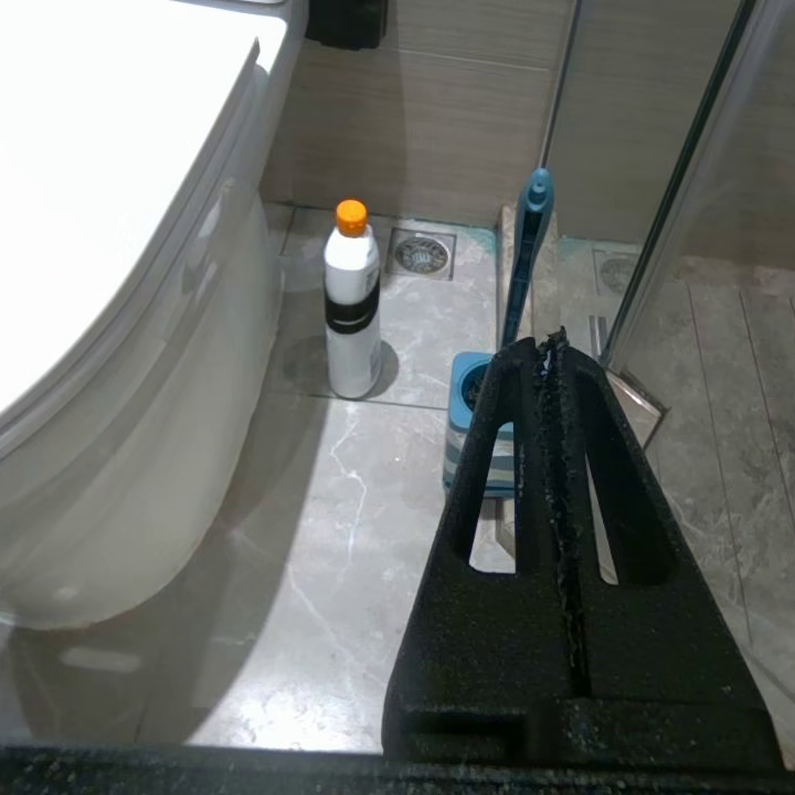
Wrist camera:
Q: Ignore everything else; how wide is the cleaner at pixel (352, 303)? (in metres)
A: Approximately 0.063 m
